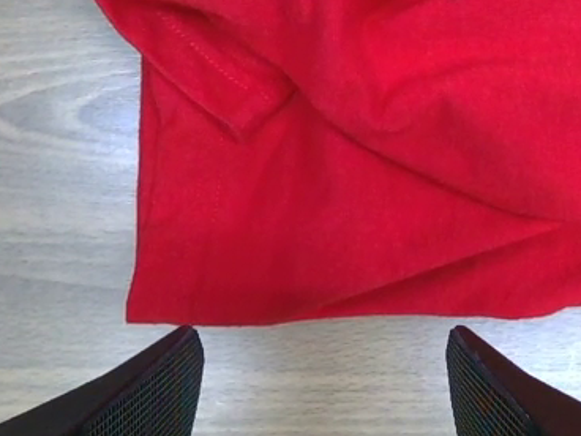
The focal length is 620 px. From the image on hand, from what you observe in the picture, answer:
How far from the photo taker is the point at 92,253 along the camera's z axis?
0.222 m

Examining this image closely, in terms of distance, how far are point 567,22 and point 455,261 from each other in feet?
0.275

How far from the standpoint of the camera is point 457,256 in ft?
0.667

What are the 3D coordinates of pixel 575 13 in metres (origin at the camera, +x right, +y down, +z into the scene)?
(0.090, -0.064, 0.191)

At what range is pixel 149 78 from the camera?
0.689 feet

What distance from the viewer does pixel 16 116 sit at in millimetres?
218

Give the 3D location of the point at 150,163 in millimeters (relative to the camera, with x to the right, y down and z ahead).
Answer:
(-46, -18, 214)

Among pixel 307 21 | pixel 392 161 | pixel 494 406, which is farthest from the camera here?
pixel 392 161

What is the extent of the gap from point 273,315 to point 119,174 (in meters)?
0.072

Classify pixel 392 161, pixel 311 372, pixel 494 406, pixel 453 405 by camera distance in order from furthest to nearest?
pixel 311 372 > pixel 392 161 > pixel 453 405 > pixel 494 406

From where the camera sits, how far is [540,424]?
8.2 centimetres

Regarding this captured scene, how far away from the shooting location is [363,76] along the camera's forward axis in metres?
0.186

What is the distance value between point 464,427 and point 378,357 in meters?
0.100

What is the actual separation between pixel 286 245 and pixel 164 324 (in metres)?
0.056

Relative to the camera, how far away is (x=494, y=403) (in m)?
0.097

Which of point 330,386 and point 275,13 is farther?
point 330,386

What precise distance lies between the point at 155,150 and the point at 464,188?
4.06 inches

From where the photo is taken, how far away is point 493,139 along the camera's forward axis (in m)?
0.191

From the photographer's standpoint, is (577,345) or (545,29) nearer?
(545,29)

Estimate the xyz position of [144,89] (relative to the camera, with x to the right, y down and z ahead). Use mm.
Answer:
(-48, -42, 213)

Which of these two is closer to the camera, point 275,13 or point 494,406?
point 494,406

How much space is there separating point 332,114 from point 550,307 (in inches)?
4.00

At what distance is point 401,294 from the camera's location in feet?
0.694
